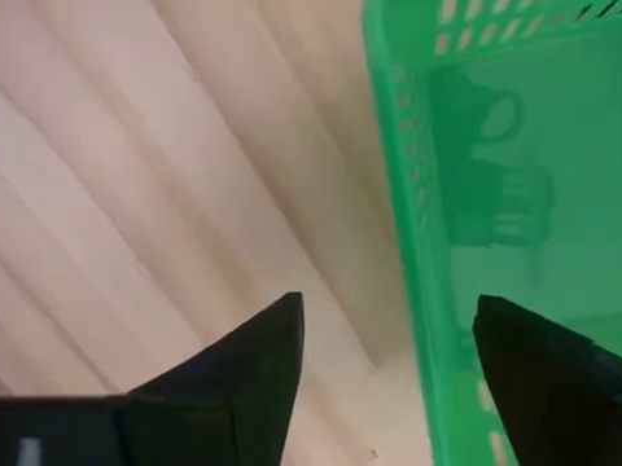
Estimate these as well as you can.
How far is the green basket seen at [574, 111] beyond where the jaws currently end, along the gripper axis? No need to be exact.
Looks like 7cm.

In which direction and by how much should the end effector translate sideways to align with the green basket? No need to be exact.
About 7cm right, I think.

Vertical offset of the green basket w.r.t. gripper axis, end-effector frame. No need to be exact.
Just 4cm up.

